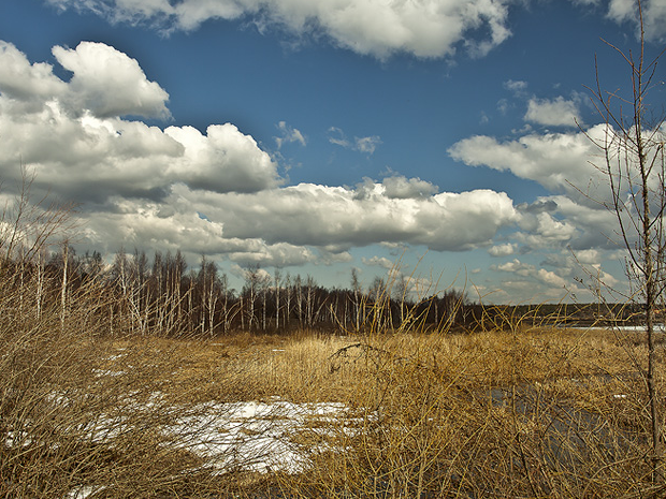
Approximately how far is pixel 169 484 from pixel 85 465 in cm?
99

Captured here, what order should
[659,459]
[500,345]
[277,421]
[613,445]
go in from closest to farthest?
[659,459] → [613,445] → [500,345] → [277,421]

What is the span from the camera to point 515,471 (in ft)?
12.5

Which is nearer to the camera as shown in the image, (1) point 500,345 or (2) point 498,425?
(2) point 498,425

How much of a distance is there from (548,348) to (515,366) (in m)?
0.50

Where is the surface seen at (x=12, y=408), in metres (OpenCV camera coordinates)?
(-3.30, 1.64, 4.95)

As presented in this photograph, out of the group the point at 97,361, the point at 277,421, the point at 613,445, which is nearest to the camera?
the point at 613,445

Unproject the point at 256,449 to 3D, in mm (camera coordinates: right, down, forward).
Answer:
(-1094, 2833, 6974)

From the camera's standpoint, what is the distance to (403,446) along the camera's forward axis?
3.51 metres

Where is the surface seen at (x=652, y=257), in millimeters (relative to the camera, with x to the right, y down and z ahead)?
(2099, 55, 3410)

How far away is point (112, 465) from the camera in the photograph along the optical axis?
508 centimetres

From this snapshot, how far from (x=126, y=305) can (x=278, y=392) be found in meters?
4.83

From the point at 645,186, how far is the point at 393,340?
87.7 inches

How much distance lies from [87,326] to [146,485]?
287 cm

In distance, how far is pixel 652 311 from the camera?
3350 millimetres

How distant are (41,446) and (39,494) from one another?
1.73 feet

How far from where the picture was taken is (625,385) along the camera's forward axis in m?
4.28

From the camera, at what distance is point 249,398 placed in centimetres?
1086

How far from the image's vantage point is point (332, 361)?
1008 centimetres

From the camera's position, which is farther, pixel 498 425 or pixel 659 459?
pixel 498 425

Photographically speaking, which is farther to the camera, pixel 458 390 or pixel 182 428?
pixel 182 428

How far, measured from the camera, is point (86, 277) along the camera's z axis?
25.5 feet

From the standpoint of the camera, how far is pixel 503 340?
14.7 feet
